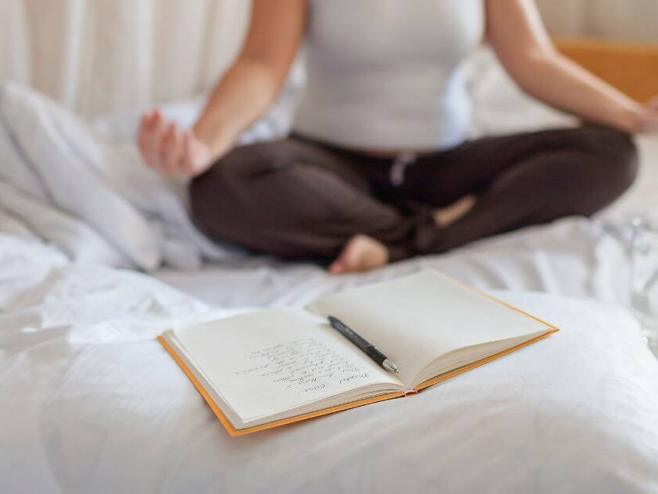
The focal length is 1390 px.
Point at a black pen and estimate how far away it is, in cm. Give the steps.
Location: (363, 344)
Endpoints: (327, 316), (398, 372)
Size in pixels = √((398 − 327)² + (372 − 316)²) = 90 px
True size ≈ 7.6 cm
Depth = focal length × true size / size in pixels = 1390 × 7.6 / 90 = 117.4 cm
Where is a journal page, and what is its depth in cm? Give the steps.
Location: (425, 319)
Endpoints: (308, 308), (550, 327)
Size in pixels = √((550 − 308)² + (327 − 308)²) = 243 px
True size ≈ 21.0 cm
Depth = focal length × true size / size in pixels = 1390 × 21.0 / 243 = 120.1 cm
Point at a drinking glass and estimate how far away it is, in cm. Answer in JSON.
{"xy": [657, 278], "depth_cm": 131.7}
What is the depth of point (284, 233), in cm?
166.2
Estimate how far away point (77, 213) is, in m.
1.663
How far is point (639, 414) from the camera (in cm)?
106.4
